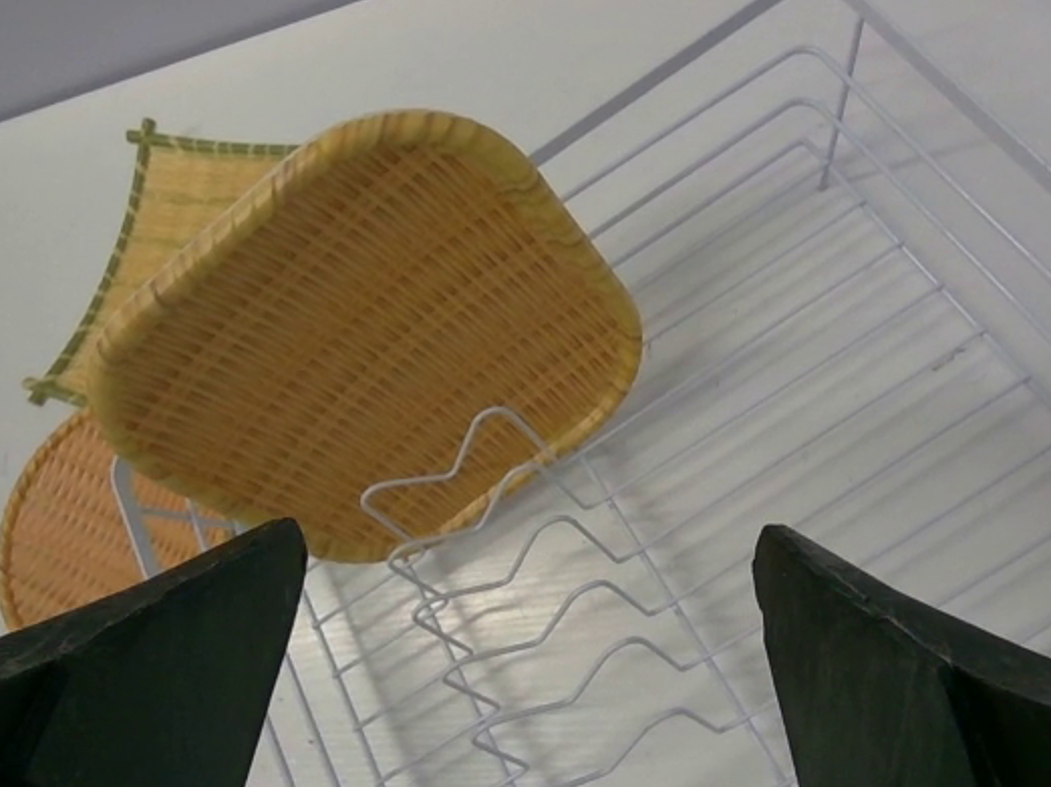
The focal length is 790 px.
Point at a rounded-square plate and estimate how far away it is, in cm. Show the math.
Location: (357, 327)
Edges: (181, 494), (562, 203)
Size in pixels = sqrt((562 - 181)^2 + (494 - 203)^2) = 479 px
Actual size ≈ 19.3 cm
Depth = focal length * actual size / size in pixels = 790 * 19.3 / 479 = 31.8 cm
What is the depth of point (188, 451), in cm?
31.4
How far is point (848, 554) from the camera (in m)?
0.37
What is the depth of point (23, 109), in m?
0.66
